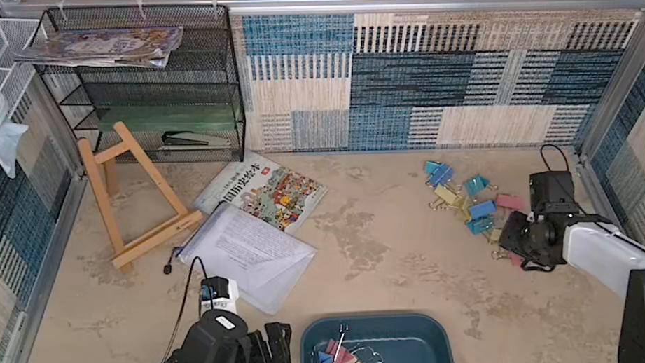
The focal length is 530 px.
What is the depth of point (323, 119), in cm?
119.4
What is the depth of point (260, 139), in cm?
122.7
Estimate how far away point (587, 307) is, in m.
0.977
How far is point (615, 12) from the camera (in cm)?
99.8
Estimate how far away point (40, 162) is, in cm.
111.7
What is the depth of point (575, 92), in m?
1.150
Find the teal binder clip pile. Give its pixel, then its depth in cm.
(477, 183), 111.2 cm
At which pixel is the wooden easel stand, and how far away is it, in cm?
(186, 220), 105.0 cm
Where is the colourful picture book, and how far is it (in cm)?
(283, 196), 113.9 cm
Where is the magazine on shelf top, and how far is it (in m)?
(139, 47), 0.887 m
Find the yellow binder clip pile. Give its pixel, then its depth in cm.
(446, 195), 114.0 cm
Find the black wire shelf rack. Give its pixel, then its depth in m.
(194, 99), 1.139 m
